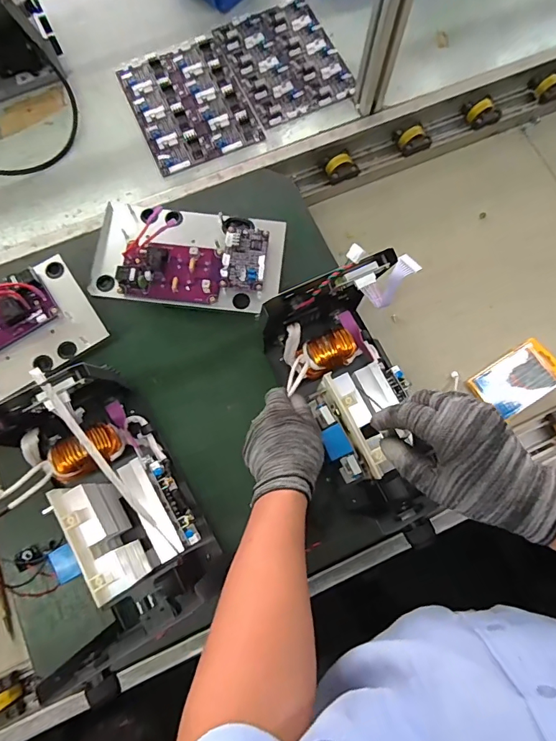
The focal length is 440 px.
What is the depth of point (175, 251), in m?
0.610
